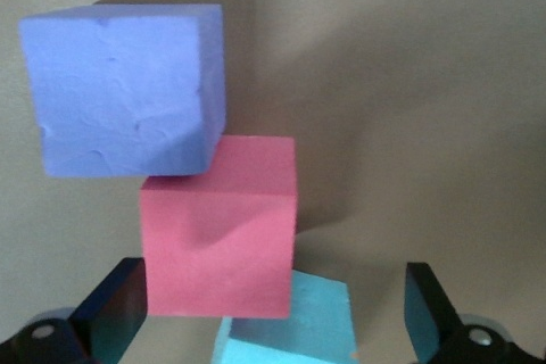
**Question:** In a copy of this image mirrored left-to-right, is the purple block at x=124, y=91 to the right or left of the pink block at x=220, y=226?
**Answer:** right

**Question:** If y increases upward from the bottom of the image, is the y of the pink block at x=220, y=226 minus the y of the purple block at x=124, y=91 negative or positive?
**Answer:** negative

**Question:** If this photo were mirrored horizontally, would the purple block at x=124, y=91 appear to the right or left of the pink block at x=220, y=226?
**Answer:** right

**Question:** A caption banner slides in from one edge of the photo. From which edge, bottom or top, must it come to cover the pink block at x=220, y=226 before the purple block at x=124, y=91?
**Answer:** bottom

